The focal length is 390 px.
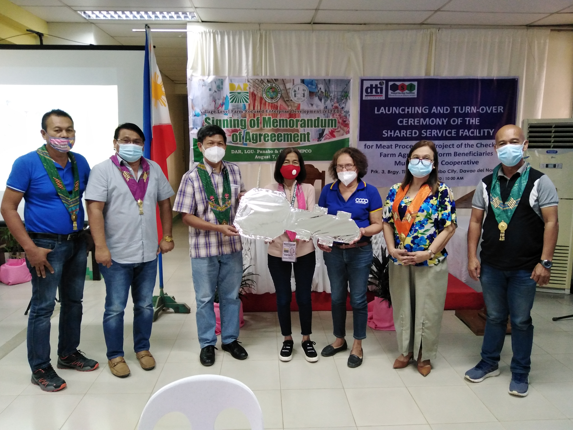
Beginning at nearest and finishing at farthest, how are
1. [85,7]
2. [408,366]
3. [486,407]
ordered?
[486,407], [408,366], [85,7]

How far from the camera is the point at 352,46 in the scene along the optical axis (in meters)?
3.72

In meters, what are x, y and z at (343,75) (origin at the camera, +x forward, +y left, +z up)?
(3.73, -0.54, 1.31)

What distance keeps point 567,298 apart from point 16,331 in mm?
5082

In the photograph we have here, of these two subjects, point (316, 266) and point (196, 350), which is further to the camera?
point (316, 266)

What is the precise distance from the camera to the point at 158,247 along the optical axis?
2.66 meters

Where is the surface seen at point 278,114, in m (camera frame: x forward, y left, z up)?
(3.70, 0.08, 0.95)

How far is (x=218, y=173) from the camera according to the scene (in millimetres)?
2611

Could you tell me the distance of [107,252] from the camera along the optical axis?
2.36 metres

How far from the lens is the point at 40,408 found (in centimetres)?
220

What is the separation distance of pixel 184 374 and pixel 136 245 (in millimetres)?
899

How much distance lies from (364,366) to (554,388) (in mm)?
1135

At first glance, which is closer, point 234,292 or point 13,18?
point 234,292

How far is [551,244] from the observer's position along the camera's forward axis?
2.16 meters

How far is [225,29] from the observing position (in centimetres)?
370

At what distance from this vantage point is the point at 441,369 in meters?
2.63

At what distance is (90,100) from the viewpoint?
3510 millimetres

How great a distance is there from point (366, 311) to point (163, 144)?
221 cm

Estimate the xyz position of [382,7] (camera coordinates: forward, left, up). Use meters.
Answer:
(3.41, -0.83, 1.79)

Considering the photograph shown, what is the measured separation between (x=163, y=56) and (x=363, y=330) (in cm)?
520

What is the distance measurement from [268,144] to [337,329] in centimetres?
182

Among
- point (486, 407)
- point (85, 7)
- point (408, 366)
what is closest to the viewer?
point (486, 407)
